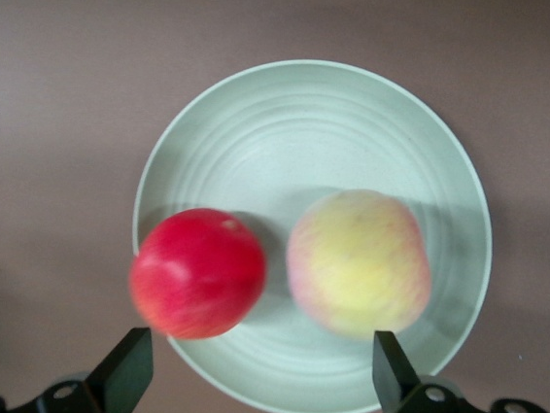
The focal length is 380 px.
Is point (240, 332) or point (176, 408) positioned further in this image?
point (176, 408)

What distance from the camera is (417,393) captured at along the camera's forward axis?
0.10 metres

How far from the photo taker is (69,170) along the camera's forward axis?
306mm

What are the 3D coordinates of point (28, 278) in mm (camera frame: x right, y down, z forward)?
(-210, 61, 328)

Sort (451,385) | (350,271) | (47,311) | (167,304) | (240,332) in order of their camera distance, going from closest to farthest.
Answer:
(451,385) < (350,271) < (167,304) < (240,332) < (47,311)

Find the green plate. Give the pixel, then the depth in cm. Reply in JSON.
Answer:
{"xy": [298, 122], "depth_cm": 24.8}

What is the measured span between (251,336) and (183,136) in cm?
14.8

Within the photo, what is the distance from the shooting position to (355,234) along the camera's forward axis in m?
0.19

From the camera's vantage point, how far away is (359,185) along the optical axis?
243 mm

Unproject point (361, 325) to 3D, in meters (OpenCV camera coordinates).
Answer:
(0.045, 0.061, 0.193)

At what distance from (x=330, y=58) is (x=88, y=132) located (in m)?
0.19

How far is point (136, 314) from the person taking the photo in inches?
11.94

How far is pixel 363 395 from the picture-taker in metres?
0.24

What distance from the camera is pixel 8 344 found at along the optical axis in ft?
1.12

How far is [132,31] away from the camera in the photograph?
0.918ft

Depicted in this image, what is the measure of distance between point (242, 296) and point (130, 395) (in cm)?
9.0

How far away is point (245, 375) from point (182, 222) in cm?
12.2

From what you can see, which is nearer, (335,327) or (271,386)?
(335,327)
